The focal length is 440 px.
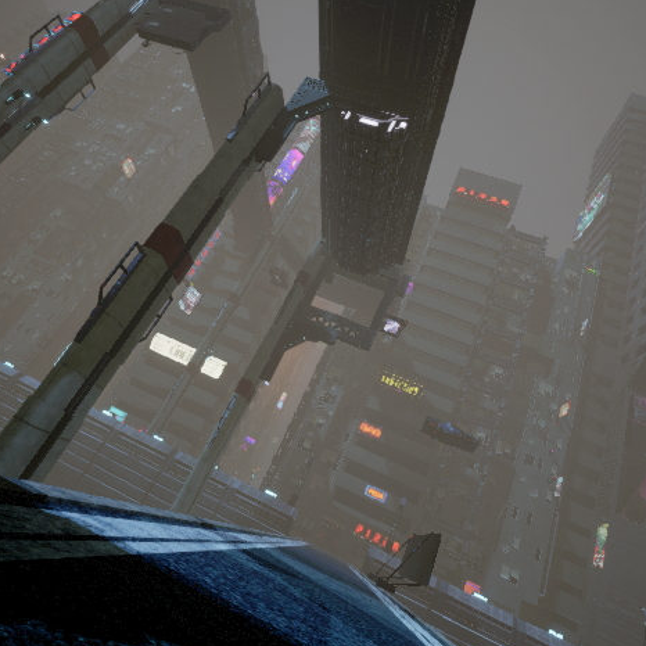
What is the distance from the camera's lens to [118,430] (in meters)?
40.8

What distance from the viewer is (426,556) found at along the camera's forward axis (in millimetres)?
19742

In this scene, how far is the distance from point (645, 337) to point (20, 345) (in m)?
79.2

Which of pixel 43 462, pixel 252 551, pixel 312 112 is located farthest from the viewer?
pixel 312 112

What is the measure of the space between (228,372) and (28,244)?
3917 cm

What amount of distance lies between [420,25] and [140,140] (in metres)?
70.7

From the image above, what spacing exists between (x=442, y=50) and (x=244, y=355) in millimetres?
46644

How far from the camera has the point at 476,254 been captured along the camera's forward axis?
59735mm

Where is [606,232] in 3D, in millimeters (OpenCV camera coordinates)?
(42866, -13809, 67376)

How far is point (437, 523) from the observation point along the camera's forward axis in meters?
48.2

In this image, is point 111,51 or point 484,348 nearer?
point 111,51

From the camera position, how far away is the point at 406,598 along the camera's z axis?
34.5 m

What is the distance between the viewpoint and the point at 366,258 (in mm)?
27328

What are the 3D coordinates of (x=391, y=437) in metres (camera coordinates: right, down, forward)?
(7.50, 12.48, 49.22)

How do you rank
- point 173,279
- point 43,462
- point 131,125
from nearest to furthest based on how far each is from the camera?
point 43,462 → point 173,279 → point 131,125

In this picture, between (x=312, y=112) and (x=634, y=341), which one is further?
(x=634, y=341)

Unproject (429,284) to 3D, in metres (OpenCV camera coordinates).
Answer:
(13.74, -5.01, 57.68)

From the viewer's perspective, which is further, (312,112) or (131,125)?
(131,125)

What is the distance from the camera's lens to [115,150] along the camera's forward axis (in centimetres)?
7107

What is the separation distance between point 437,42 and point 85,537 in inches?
727

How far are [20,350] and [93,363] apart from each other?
186 feet

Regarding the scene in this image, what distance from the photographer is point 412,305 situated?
56676mm

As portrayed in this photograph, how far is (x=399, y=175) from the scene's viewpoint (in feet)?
72.4
